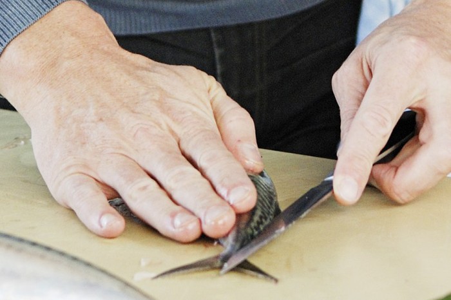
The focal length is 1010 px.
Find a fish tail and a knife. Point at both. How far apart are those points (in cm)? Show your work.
Fish tail: at (216, 265), depth ~ 51.0 cm
Knife: at (320, 195), depth ~ 56.5 cm
Difference across the image ~ 6.7 cm
Depth difference = 56.5 - 51.0 = 5.5 cm
Total distance = sqrt(difference across the image**2 + depth difference**2) = sqrt(6.7**2 + 5.5**2) = 8.7 cm
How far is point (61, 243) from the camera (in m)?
0.541
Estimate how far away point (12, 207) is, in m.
0.586
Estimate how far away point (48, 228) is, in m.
0.559
